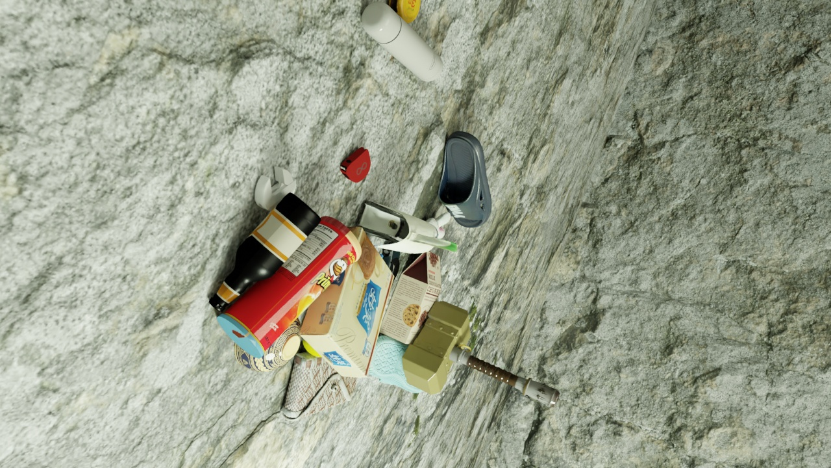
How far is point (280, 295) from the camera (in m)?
0.816
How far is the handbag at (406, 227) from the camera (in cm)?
109.0
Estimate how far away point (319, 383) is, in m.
1.081
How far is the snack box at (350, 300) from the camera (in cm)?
100.4
